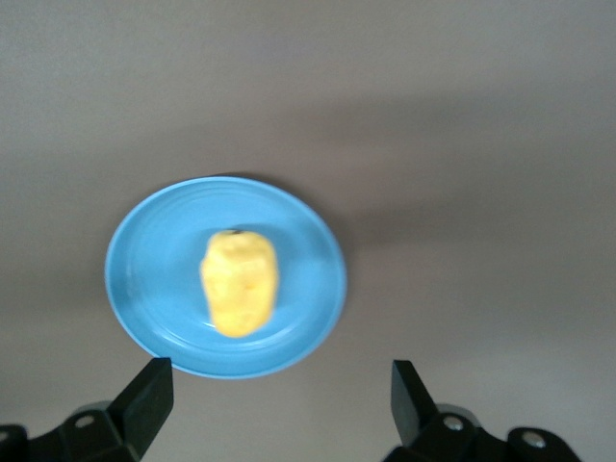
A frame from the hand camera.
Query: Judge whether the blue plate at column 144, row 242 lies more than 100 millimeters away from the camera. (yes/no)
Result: Yes
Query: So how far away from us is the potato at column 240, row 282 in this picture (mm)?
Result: Close to 283 millimeters.
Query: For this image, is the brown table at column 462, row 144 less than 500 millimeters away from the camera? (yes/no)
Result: Yes
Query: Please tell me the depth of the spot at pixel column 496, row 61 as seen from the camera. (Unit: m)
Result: Depth: 0.287 meters.
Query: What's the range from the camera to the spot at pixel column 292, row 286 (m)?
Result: That's 0.342 meters.
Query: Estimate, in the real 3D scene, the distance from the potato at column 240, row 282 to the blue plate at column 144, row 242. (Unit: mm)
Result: It comes to 95 millimeters.
